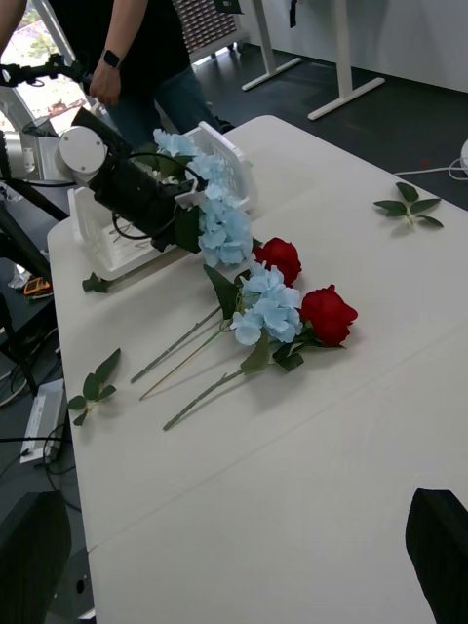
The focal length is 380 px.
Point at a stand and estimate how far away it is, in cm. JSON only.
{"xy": [343, 68], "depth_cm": 243.3}
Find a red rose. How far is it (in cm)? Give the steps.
Position in the image: (331, 319)
Opposite edges: (310, 293), (346, 334)
Size in the image = √((346 − 310)² + (334 − 293)²) = 55 px
Actual size ≈ 7.6 cm
Depth = focal length × actual size / size in the image = 380 × 7.6 / 55 = 52.5 cm
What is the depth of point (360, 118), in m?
2.397
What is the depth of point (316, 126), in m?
2.512
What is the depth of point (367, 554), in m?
0.373
